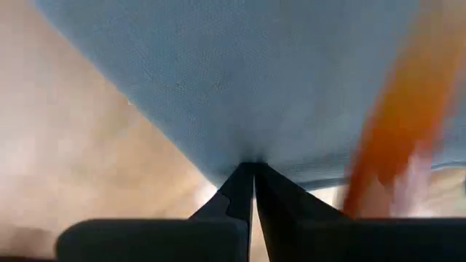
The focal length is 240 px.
In the wrist camera frame, the gripper points at the cloth at (277,80) by going up.
